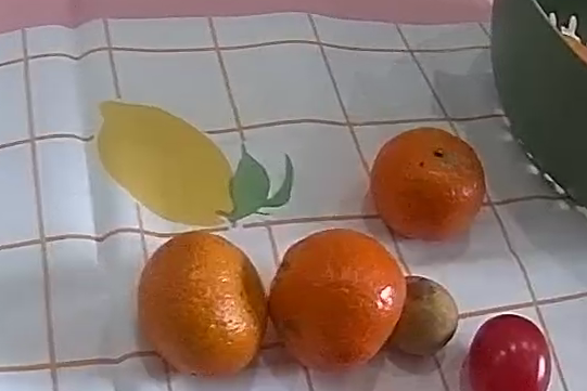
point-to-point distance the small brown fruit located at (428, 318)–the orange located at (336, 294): 4 cm.
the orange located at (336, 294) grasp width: 4 cm.
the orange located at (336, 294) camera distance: 25 cm.
